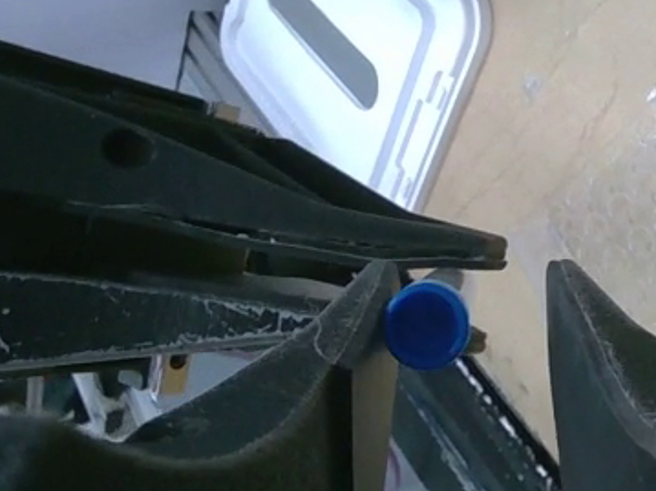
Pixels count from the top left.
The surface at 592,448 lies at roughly 0.08 meters from the camera.
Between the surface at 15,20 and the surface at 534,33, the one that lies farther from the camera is the surface at 15,20.
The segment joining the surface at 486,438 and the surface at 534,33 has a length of 0.26 meters.
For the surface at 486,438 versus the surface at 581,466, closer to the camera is the surface at 581,466.
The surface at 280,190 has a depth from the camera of 0.17 meters.
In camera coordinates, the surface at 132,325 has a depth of 0.17 meters.
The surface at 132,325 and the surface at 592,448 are 0.11 meters apart.
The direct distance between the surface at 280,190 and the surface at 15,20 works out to 0.63 meters.
